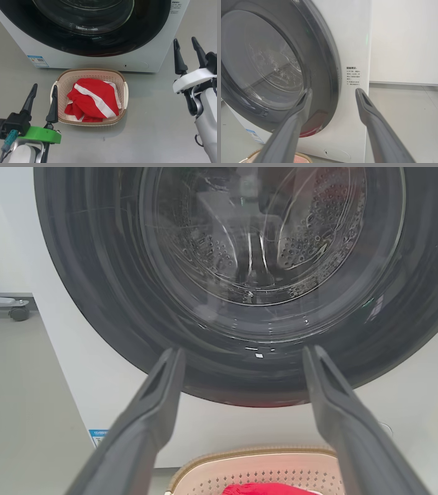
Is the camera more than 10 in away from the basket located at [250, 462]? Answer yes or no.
Yes.

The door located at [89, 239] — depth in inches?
Approximately 11.6 in.

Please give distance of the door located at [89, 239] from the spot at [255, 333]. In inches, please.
Approximately 8.6 in.

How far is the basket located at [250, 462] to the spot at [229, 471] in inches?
Approximately 1.2 in.

